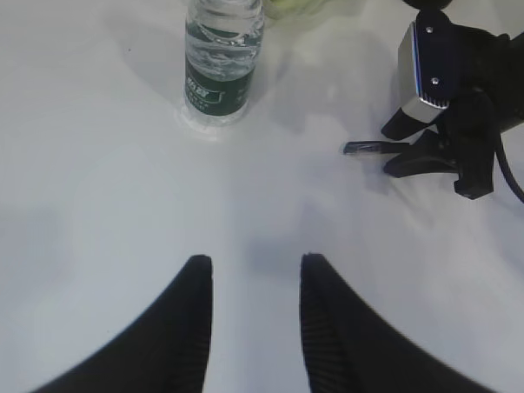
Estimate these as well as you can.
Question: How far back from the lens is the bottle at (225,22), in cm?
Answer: 28.6

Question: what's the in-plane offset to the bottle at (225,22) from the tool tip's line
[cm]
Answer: left 2.0; up 6.4

